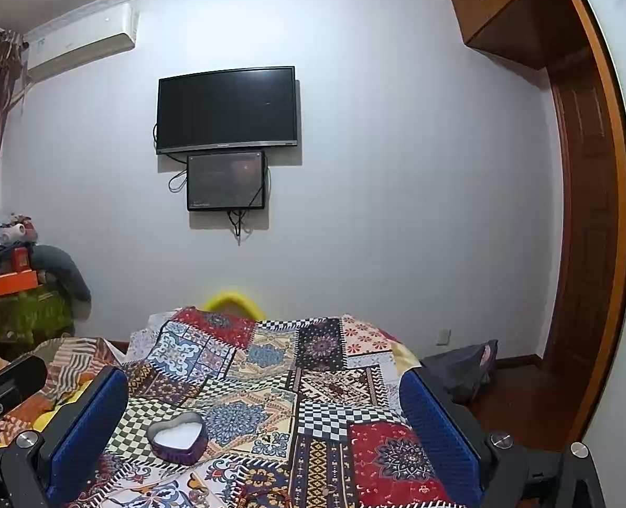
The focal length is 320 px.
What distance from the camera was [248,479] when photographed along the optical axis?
339 millimetres

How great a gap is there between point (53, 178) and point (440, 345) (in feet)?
8.541

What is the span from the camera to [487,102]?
162.2cm

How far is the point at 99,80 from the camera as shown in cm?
146.0

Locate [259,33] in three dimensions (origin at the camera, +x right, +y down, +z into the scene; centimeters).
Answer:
(-23.9, -124.6, 150.0)

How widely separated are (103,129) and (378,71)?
1.596 metres

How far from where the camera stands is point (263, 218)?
1.632m

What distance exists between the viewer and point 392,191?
1656 mm

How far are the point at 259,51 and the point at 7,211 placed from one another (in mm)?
1986

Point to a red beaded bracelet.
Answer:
(265, 506)

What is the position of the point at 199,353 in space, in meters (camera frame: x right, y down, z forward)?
(-0.297, 0.263, 0.792)

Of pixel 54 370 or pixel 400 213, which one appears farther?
pixel 400 213

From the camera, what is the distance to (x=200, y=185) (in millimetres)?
1517

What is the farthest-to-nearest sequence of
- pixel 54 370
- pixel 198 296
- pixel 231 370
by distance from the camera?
1. pixel 198 296
2. pixel 54 370
3. pixel 231 370

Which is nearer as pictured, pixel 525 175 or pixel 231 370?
pixel 231 370

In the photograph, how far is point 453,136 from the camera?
5.368 ft

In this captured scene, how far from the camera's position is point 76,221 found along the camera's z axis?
1.549 meters

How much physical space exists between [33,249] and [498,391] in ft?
9.197
